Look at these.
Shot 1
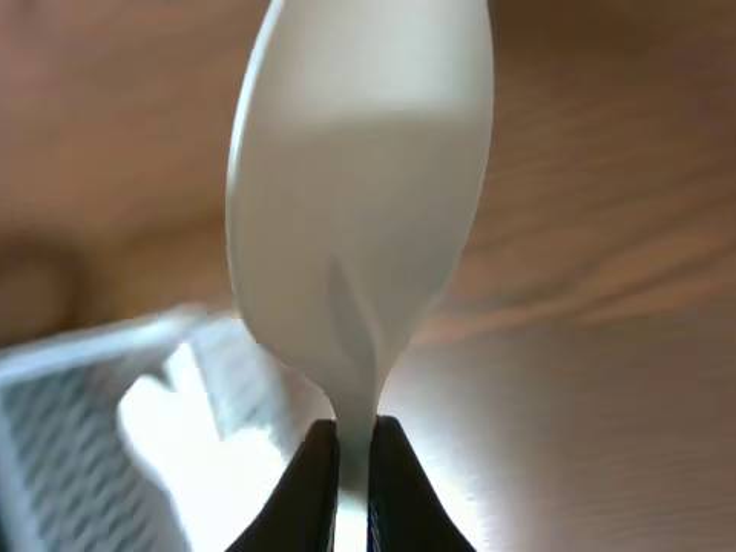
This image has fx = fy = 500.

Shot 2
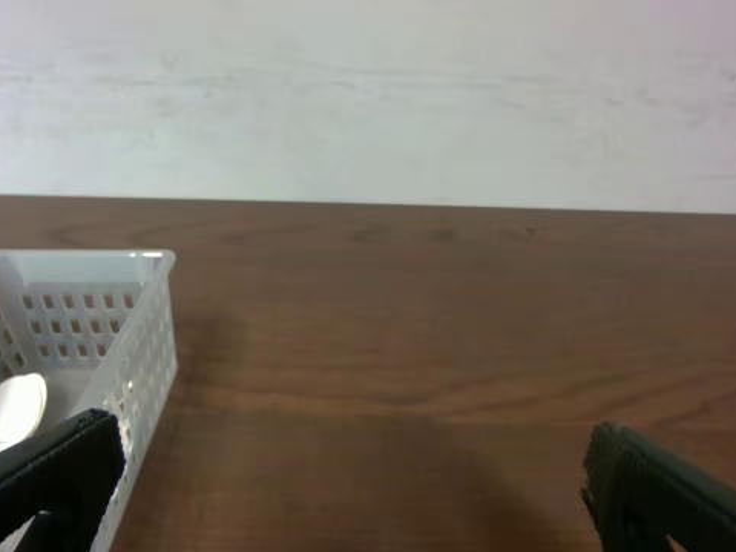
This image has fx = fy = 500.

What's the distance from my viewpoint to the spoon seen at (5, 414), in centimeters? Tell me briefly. Approximately 28.4 centimetres.
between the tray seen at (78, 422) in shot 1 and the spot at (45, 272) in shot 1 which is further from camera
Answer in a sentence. I'd go with the spot at (45, 272) in shot 1.
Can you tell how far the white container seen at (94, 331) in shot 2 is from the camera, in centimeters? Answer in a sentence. It's about 33.6 centimetres away.
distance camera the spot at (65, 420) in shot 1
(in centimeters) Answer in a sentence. It's 26.5 centimetres away.
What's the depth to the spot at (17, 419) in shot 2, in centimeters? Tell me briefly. Close to 28.3 centimetres.
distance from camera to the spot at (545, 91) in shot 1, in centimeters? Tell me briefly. Depth: 26.5 centimetres.
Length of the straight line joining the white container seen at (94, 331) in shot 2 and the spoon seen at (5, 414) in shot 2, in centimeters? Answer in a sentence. The distance is about 7.2 centimetres.
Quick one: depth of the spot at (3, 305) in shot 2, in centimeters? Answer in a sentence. It's roughly 31.5 centimetres from the lens.
